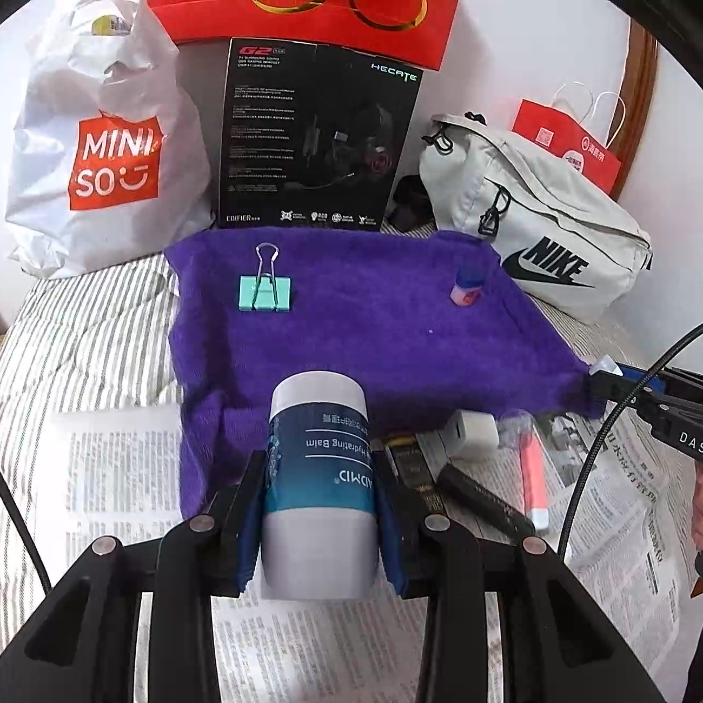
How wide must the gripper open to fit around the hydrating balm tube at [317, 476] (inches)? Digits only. 1.2
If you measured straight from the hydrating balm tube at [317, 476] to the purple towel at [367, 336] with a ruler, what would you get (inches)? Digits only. 7.5
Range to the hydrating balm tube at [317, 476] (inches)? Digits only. 3.5
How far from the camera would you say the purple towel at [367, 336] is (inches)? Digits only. 10.5
